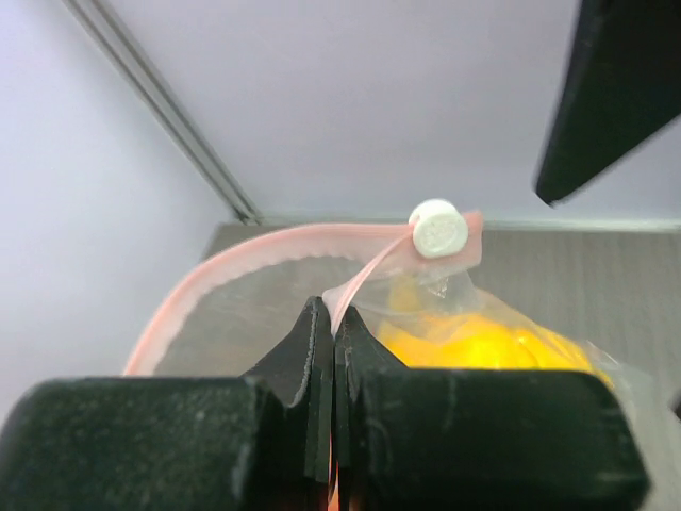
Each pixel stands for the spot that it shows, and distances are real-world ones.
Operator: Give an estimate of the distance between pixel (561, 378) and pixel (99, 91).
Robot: The straight-line distance between pixel (561, 378) and pixel (99, 91) is 61 centimetres.
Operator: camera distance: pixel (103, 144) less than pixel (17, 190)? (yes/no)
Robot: no
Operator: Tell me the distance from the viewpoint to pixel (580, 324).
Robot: Measured from the camera, pixel (580, 324) is 44 centimetres away.
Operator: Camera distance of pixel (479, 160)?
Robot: The depth of pixel (479, 160) is 52 centimetres.
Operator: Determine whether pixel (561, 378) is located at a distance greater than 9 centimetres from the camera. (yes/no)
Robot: no
